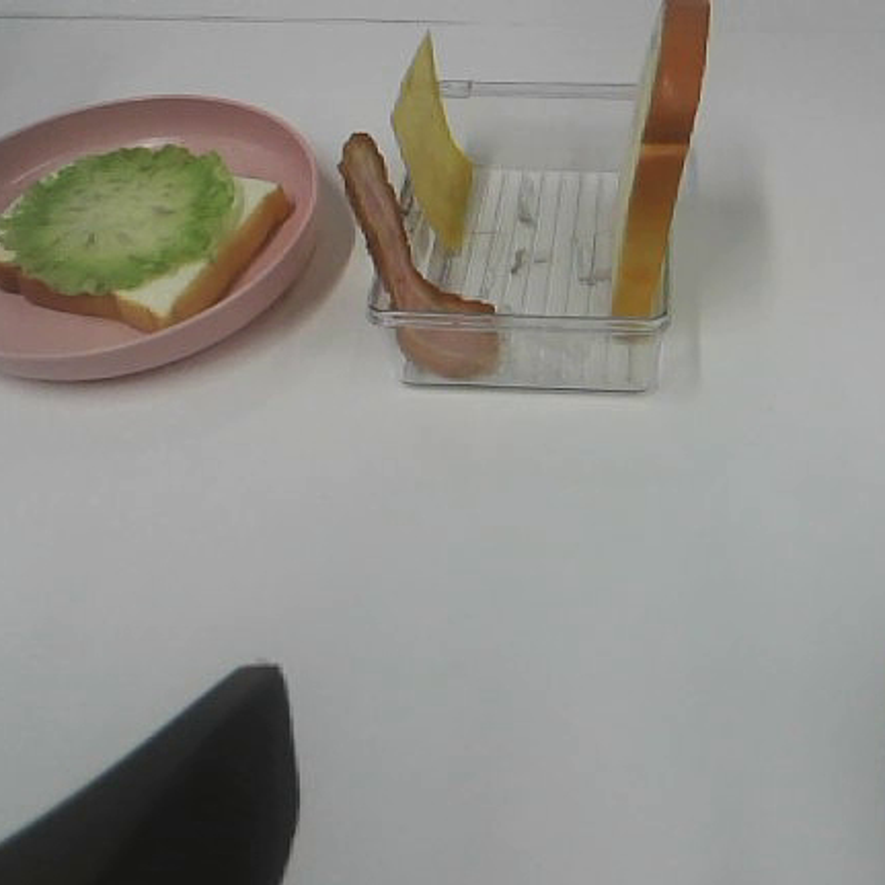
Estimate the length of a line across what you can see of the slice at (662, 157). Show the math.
Real size ≈ 2.2 cm
Edge pixels: (630, 151), (683, 162)
Size in pixels = √((683 - 630)² + (162 - 151)²) = 54 px
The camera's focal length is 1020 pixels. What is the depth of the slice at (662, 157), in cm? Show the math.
Distance = focal length · real size / size in pixels = 1020 · 2.2 / 54 = 41.6 cm
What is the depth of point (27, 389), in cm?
48.5
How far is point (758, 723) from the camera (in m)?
0.370
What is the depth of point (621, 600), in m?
0.404
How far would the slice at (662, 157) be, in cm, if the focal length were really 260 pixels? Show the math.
Distance = focal length · real size / size in pixels = 260 · 2.2 / 54 = 10.6 cm
